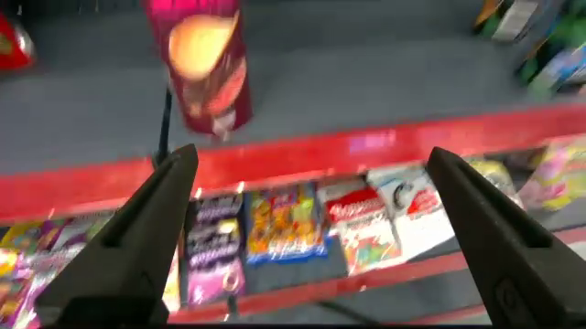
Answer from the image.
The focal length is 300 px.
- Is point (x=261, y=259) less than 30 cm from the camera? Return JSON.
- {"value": false}
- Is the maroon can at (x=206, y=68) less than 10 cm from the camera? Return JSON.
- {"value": false}
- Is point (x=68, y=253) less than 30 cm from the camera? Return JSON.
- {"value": false}
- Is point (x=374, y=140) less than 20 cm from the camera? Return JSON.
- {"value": false}
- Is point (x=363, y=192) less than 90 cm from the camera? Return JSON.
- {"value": true}
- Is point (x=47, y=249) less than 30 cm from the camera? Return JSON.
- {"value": false}
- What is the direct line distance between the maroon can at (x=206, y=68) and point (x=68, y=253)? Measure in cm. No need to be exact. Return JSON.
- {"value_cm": 58}
